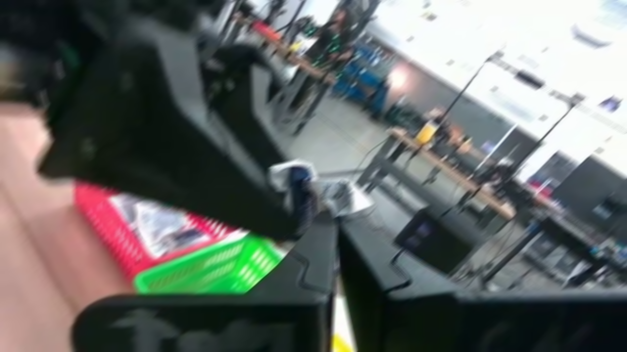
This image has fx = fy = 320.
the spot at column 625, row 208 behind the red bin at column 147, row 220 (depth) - 2.11 m.
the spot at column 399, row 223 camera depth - 3.29 m.
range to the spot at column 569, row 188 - 2.62 m.
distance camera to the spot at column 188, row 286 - 0.30 m.
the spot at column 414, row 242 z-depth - 2.65 m.
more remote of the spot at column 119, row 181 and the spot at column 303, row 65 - The spot at column 303, row 65.
